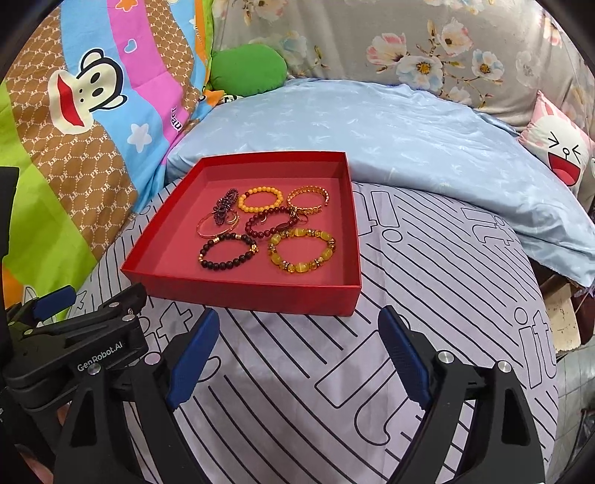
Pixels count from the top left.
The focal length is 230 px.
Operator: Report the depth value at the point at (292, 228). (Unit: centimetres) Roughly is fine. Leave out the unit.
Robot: 28
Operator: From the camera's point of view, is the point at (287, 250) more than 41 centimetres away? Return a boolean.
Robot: false
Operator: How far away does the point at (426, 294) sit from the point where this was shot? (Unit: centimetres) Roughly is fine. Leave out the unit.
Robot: 21
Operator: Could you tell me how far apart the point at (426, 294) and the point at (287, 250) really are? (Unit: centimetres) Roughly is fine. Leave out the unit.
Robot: 16
